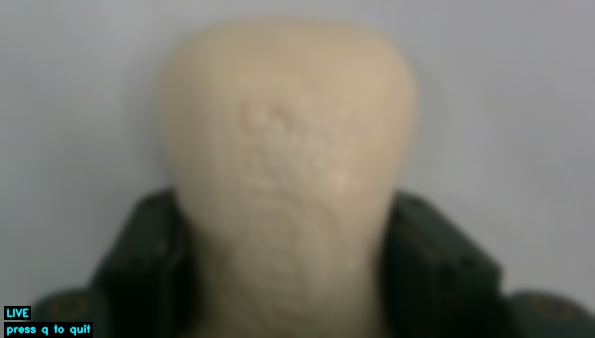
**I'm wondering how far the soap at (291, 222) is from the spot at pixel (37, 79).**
~7.5 cm

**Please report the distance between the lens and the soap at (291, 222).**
About 7.0 cm.

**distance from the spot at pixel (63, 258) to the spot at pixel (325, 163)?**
Close to 7.2 cm.

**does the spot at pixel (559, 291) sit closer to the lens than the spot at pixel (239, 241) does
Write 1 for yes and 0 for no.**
0

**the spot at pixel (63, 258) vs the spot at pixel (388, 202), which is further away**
The spot at pixel (63, 258) is deeper.

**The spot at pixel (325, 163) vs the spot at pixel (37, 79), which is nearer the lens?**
It's the spot at pixel (325, 163).

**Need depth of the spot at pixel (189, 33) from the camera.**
Its depth is about 11.0 cm.

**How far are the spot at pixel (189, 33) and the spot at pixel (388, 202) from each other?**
6.2 cm or so.

